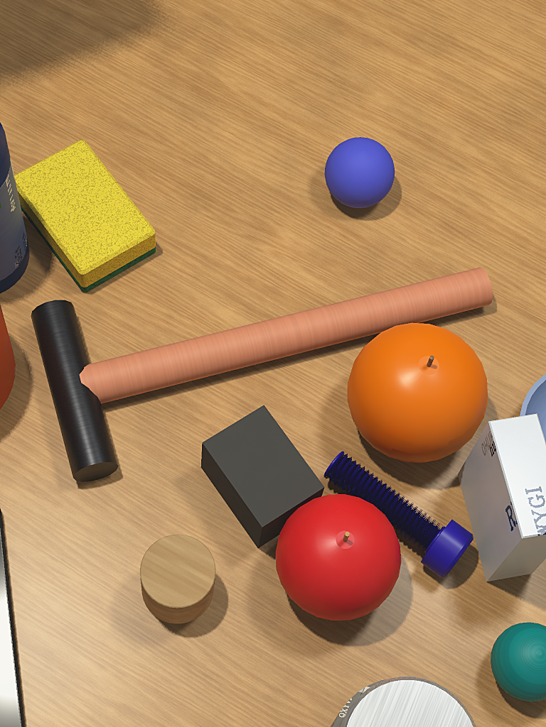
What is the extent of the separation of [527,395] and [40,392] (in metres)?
0.296

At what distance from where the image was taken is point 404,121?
87.5 cm

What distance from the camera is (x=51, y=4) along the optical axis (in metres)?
0.898

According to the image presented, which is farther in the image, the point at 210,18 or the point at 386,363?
the point at 210,18

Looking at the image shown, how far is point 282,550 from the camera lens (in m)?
0.690

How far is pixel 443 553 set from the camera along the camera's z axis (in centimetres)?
71.4

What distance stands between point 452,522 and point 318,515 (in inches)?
3.46

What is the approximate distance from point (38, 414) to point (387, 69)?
13.87 inches

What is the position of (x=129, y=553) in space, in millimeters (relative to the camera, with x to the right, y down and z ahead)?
(-83, 110, 731)

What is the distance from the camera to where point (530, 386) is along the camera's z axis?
0.795 m

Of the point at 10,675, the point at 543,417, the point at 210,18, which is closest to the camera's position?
the point at 10,675

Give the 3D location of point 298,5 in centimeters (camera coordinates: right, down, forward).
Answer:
(1.8, -26.0, 91.3)

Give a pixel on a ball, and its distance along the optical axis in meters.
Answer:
[521,661], 0.679 meters

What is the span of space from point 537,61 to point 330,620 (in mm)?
445

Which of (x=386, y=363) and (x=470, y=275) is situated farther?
(x=470, y=275)

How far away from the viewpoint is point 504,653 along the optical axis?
0.686m

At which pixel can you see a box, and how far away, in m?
(507, 496), 0.674 m

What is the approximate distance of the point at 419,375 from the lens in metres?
0.708

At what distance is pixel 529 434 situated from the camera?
2.253ft
